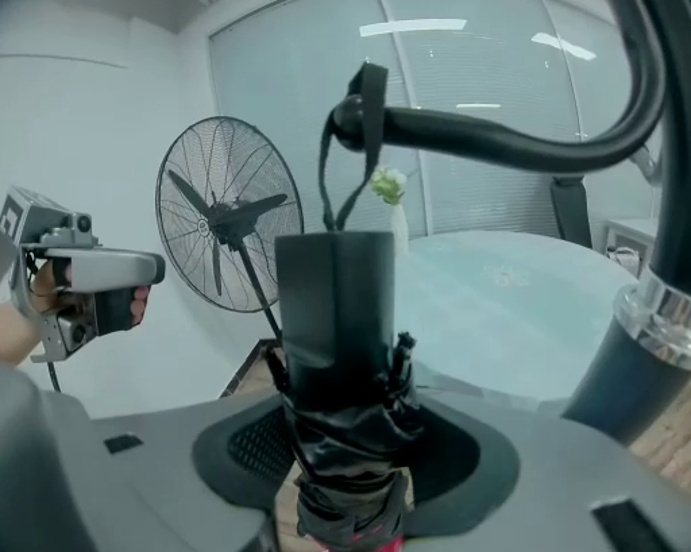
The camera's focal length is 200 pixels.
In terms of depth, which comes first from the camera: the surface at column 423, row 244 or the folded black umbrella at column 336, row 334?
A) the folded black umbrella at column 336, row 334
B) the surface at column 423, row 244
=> A
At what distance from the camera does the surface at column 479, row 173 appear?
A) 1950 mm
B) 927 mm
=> B
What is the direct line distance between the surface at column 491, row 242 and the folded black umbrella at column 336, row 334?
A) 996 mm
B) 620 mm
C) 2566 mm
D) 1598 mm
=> A
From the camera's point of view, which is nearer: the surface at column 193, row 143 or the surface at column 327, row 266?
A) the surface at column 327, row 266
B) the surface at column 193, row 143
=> A
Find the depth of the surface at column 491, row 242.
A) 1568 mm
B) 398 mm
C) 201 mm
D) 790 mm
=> D
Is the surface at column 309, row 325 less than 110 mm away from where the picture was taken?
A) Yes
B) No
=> A
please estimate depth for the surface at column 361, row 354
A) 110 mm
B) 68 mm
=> B
